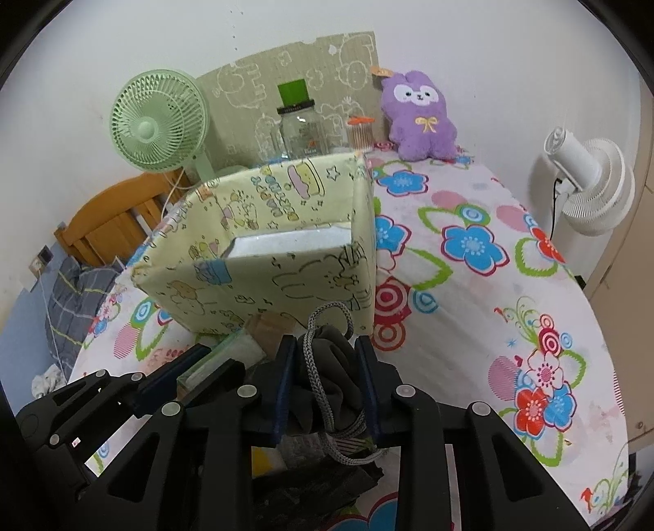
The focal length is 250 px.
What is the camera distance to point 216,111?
0.48 meters

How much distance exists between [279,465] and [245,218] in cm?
26.7

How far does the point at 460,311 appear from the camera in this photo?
0.20 m

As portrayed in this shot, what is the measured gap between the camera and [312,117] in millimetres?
389

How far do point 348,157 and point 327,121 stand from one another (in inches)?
14.57

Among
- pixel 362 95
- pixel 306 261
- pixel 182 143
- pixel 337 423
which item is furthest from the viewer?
pixel 362 95

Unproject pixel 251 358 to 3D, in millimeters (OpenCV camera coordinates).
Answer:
(-42, 45, 135)

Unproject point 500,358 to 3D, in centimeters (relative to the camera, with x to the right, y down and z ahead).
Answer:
(13.9, 6.2, 15.6)

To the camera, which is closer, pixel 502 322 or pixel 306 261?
pixel 306 261

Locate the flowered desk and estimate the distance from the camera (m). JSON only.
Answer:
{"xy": [470, 286], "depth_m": 0.210}

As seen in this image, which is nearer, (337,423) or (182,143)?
(337,423)

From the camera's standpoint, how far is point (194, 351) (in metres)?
0.13

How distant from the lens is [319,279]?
145 mm

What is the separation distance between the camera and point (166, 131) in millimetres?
313

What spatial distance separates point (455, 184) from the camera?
13.25 inches

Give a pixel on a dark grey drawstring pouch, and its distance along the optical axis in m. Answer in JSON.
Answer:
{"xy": [331, 368], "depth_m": 0.106}

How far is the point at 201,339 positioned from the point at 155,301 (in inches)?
2.65

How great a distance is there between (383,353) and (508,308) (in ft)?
0.41

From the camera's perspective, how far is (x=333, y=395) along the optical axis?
0.334 ft
